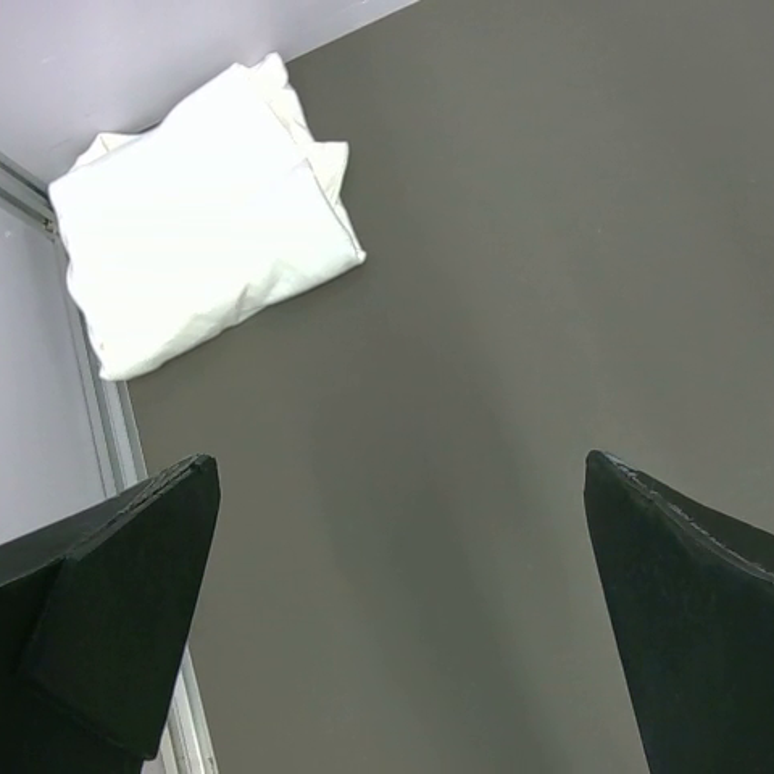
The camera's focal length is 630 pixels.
### Which direction, left or right, aligns the end effector with the white cloth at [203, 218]? Reply in plain English.
The lateral correction needed for the white cloth is to the left.

### What's the forward offset of the white cloth from the fingertips along the tool axis? Report lengths in centimeters. Reply in plain English.
The approach depth from the fingertips to the white cloth is about 33.8 centimetres.

